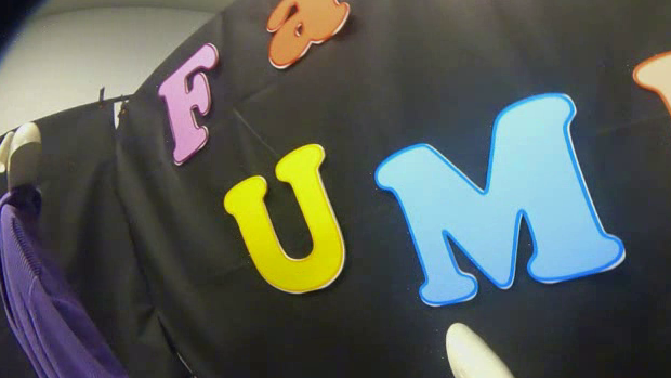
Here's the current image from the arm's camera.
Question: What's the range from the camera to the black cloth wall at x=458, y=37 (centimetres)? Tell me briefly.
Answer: Close to 51.8 cm.

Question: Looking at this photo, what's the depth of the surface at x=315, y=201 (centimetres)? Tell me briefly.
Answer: 69.9 cm from the camera.

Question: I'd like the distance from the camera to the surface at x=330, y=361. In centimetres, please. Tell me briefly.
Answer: About 69.9 cm.

